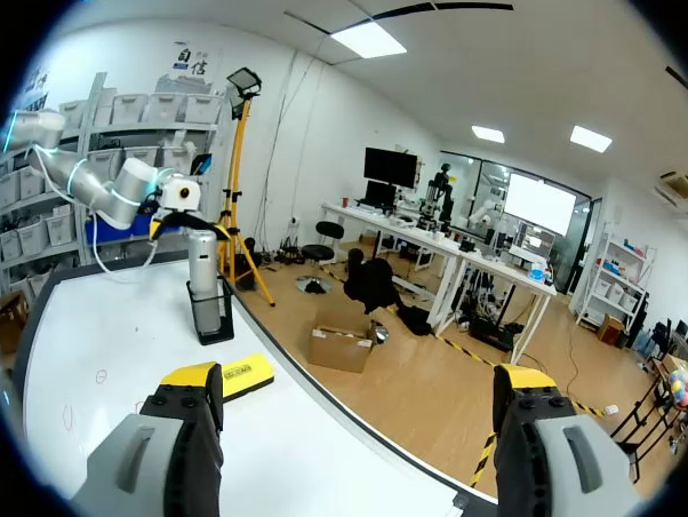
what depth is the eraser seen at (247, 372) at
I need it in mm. Maybe 309mm.
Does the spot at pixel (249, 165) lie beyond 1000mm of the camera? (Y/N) Y
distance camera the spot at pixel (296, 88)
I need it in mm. Approximately 2343mm.
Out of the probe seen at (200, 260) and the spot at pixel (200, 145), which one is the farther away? The spot at pixel (200, 145) sits farther back.
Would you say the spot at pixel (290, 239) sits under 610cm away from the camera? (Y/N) Y
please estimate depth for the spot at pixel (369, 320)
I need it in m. Approximately 1.54m.
